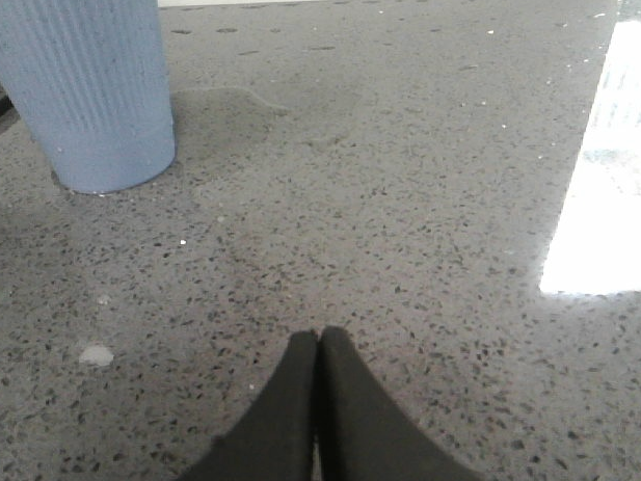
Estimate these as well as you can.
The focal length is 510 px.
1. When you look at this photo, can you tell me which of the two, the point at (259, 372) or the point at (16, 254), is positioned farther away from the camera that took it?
The point at (16, 254)
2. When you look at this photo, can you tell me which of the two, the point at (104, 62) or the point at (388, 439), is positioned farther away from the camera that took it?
The point at (104, 62)
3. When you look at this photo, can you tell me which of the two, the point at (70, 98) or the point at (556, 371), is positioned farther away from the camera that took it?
The point at (70, 98)
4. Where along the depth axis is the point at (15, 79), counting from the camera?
20.2cm
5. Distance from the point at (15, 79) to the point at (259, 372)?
15.3cm
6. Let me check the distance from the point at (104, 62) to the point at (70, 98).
2.0cm
